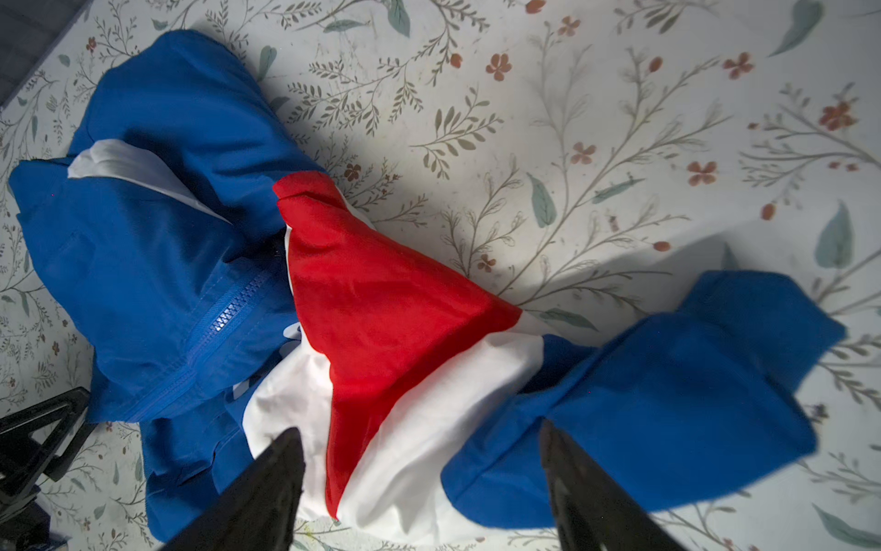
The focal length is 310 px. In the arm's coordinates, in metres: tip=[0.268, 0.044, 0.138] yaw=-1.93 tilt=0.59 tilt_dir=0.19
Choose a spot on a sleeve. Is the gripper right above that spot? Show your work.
Sleeve: at (409, 324)
Where the gripper would land: (476, 378)
Error right in the image ~ -0.044 m
Error up in the image ~ 0.023 m
Image right, in the arm's axes = (cos(yaw), sin(yaw)) = (cos(-1.93), sin(-1.93)) = (-0.352, -0.936)
Image up, in the arm's axes = (-sin(yaw), cos(yaw)) = (0.936, -0.352)
Move = error right * image right + error up * image up = -0.044 * (-0.352, -0.936) + 0.023 * (0.936, -0.352) = (0.037, 0.033) m
Target = tip + move = (0.268, 0.044) + (0.037, 0.033) = (0.305, 0.077) m
Distance to move = sqrt(0.037**2 + 0.033**2) = 0.050 m
Lined up (within 0.02 m)? 0.050 >= 0.02, so no
